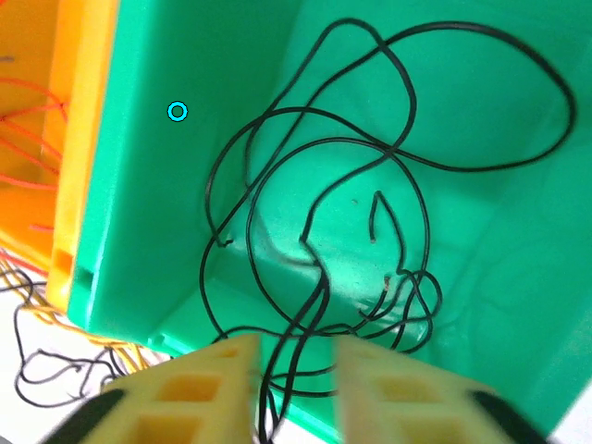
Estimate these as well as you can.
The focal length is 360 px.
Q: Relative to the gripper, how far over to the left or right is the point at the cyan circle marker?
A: Just about 3.3cm left.
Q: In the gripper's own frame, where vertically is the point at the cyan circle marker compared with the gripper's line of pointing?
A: Just 5.5cm up.
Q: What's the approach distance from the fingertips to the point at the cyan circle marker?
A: 3.2cm forward.
